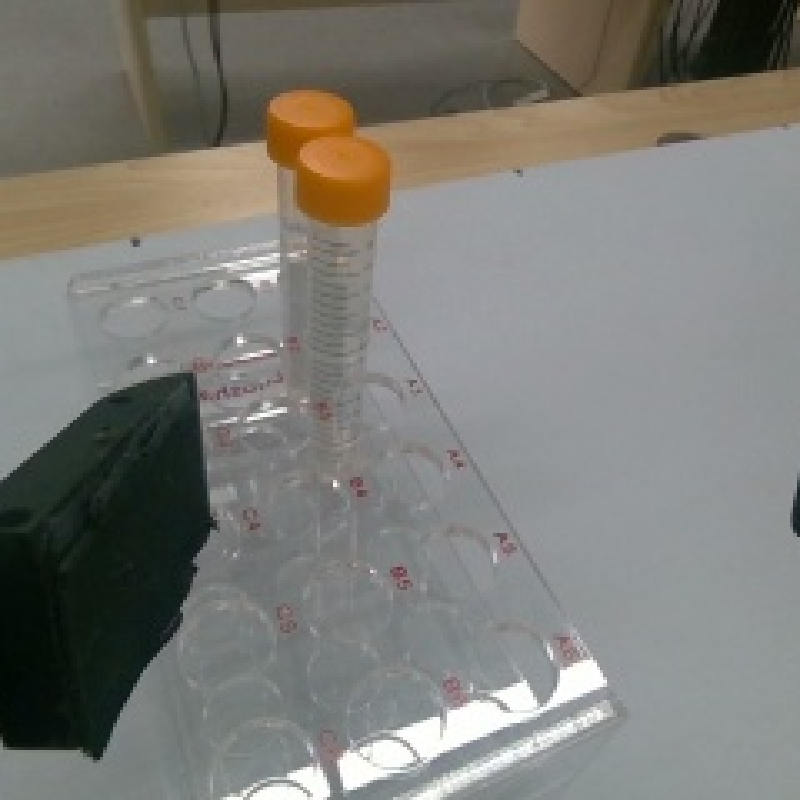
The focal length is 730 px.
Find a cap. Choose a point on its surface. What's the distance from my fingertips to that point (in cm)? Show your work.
Where the fingertips would meet: at (487, 448), depth ~ 11.4 cm
Cap: at (305, 115), depth ~ 16.7 cm
Ahead = object depth - fingertip depth = 16.7 - 11.4 = 5.3 cm
Right of the fingertips ~ -3.8 cm
Down from the fingertips ~ -7.4 cm
Straight-line distance = sqrt(ahead**2 + right**2 + down**2) = sqrt(5.3**2 + (-3.8)**2 + (-7.4)**2) = 9.9 cm
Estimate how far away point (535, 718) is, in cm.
13.1
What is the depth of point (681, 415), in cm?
28.3
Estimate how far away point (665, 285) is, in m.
0.337
